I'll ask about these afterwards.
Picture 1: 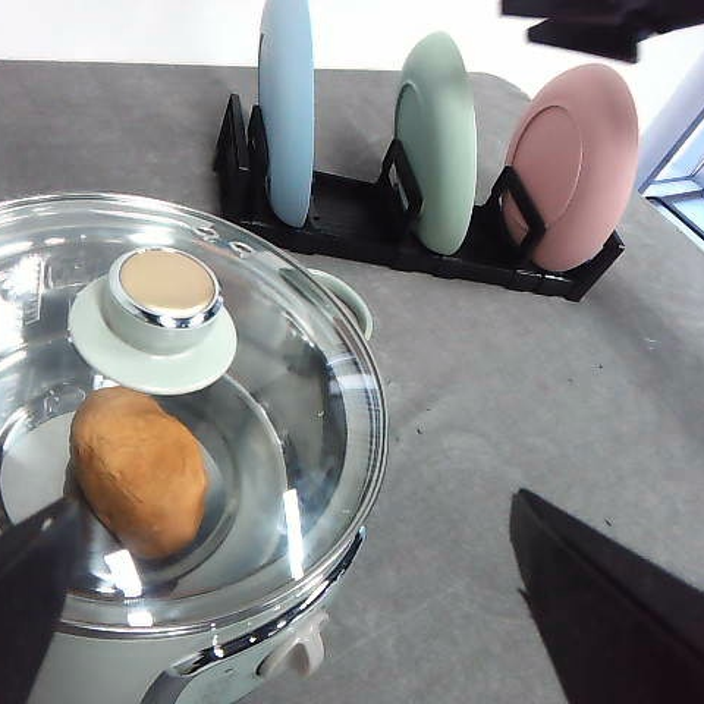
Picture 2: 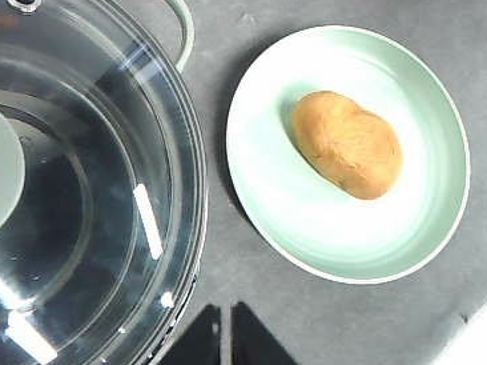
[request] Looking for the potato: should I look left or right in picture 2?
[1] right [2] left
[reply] 1
